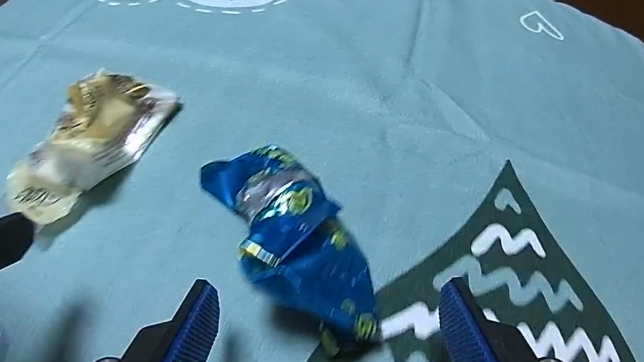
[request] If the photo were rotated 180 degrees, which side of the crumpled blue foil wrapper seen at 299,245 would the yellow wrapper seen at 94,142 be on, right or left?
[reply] right
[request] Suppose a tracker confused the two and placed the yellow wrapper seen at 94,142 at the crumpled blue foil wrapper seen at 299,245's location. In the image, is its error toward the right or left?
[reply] right
